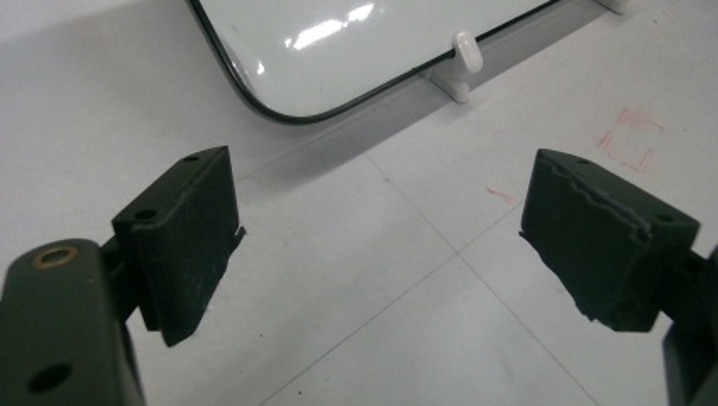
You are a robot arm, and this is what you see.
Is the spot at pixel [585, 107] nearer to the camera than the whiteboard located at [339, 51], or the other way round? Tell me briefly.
The whiteboard located at [339, 51] is nearer the lens.
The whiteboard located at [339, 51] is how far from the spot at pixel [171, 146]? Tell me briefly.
Close to 9.9 cm.
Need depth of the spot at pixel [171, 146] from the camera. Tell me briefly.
Approximately 18.9 cm.
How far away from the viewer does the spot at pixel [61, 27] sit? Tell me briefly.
Estimated at 23.4 cm.
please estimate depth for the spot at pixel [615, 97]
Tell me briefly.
The spot at pixel [615, 97] sits about 22.8 cm away.
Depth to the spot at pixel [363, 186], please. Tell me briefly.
18.2 cm, roughly.
